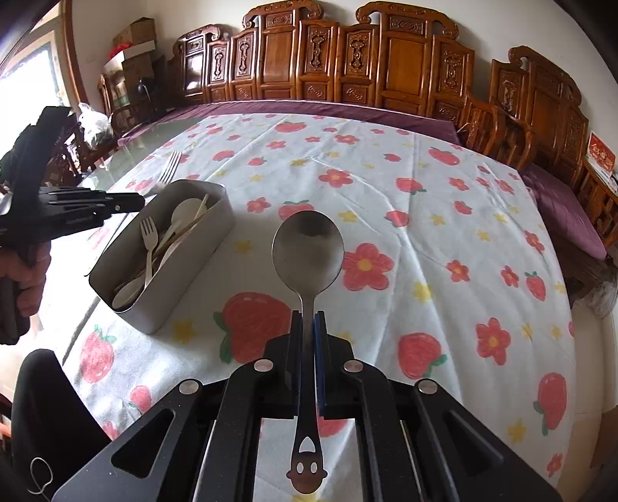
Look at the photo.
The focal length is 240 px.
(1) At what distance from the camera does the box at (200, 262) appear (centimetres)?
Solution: 27.1 cm.
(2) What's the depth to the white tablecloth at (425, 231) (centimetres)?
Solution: 30.2 cm.
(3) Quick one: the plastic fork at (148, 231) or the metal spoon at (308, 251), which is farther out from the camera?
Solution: The plastic fork.
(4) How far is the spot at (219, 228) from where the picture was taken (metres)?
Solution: 0.289 m.
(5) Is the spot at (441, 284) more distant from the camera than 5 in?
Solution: Yes.
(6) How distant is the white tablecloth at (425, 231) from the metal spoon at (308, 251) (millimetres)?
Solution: 221 mm.
